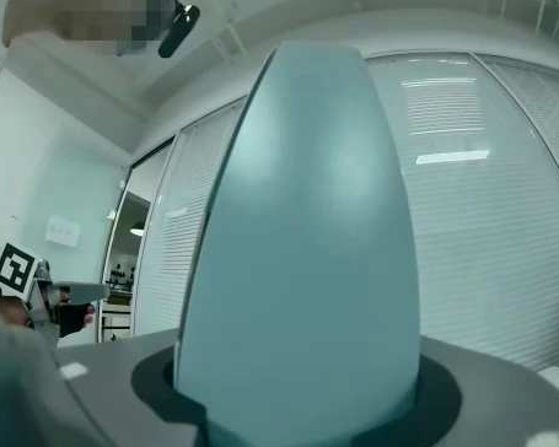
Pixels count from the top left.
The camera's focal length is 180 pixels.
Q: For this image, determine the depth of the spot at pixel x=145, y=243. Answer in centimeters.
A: 106.2 centimeters
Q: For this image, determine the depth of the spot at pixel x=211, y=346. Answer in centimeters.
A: 5.4 centimeters
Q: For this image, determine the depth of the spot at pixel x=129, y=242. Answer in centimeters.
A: 367.4 centimeters
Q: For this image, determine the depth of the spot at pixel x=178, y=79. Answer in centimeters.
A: 181.0 centimeters
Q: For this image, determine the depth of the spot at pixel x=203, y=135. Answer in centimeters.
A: 124.1 centimeters
